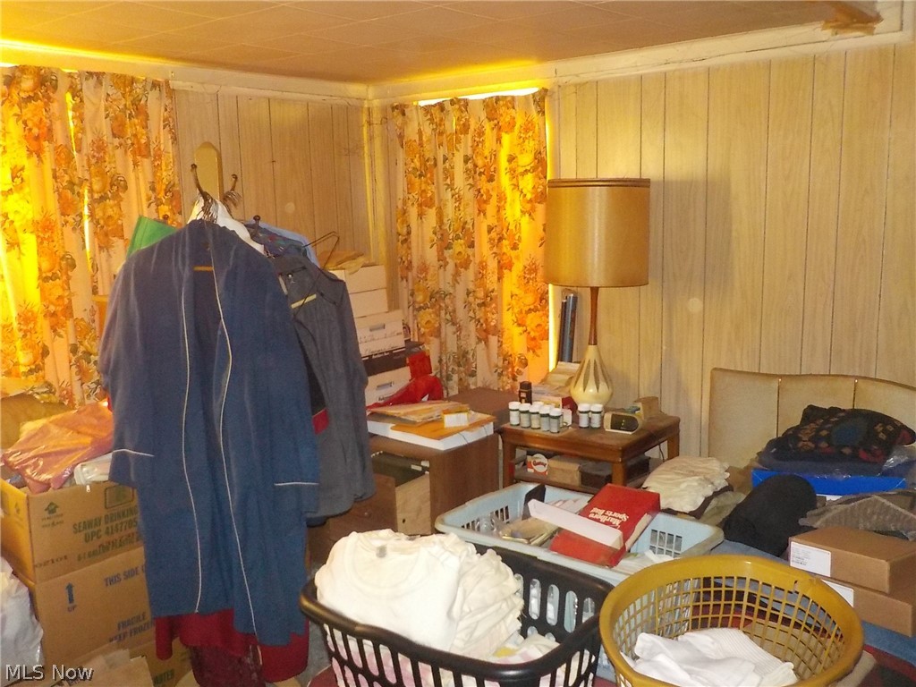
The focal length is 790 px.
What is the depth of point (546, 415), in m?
3.129
